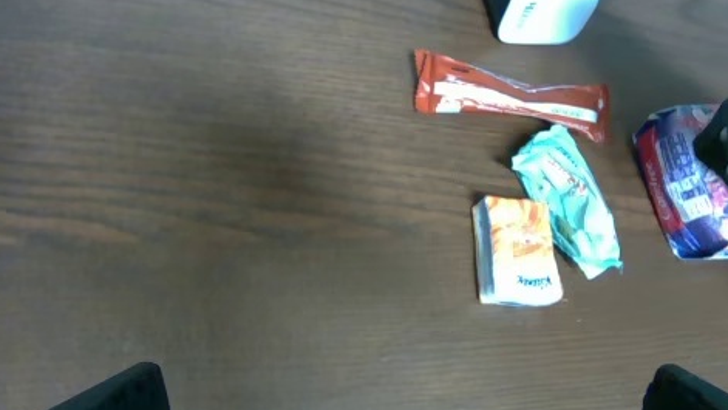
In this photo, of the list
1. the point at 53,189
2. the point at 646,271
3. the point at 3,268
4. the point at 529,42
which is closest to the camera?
the point at 3,268

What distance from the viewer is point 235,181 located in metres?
0.343

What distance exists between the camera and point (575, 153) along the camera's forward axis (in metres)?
0.366

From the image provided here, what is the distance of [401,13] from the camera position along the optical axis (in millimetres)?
434

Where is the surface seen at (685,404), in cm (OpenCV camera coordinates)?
(5.3, 3.3, 7.8)

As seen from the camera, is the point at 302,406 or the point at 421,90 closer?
the point at 302,406

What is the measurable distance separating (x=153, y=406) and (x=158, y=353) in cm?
22.0

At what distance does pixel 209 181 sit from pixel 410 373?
0.592ft

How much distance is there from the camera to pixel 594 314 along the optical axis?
36.1 cm

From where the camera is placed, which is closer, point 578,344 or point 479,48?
point 578,344

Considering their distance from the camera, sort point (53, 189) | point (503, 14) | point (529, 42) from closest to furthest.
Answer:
point (53, 189)
point (503, 14)
point (529, 42)

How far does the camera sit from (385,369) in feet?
1.034

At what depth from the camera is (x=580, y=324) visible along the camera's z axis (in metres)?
0.355

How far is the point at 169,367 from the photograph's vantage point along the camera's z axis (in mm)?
292

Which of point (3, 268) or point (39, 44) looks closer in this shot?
point (3, 268)

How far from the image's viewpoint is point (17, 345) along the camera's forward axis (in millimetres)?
282

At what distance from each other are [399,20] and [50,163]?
280 millimetres

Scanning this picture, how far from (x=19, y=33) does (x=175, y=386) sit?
256 mm

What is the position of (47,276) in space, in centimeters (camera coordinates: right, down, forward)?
(-17.9, 4.1, 29.8)

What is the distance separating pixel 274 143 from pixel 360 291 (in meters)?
0.121

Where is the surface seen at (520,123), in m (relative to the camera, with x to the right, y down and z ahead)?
(0.132, -0.069, 0.416)

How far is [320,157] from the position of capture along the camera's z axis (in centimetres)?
36.4

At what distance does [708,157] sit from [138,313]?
14.32 inches
